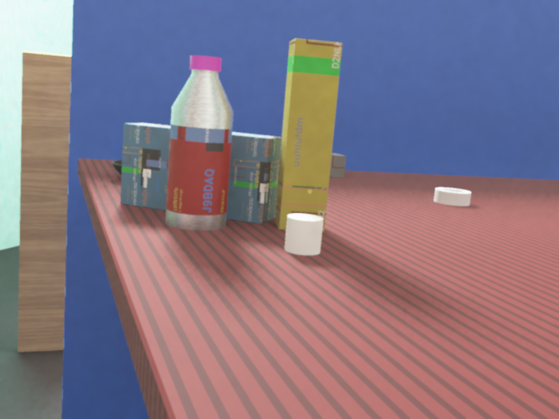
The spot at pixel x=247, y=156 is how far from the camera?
67.7 cm
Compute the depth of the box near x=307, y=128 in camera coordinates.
64.8 cm
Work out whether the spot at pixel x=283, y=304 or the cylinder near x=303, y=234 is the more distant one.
The cylinder near x=303, y=234
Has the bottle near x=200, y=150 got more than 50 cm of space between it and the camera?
Yes
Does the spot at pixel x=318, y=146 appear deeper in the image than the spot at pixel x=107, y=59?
No
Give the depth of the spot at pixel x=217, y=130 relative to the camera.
61.6 cm
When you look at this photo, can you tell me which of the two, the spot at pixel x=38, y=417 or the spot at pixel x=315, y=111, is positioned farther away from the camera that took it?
The spot at pixel x=38, y=417
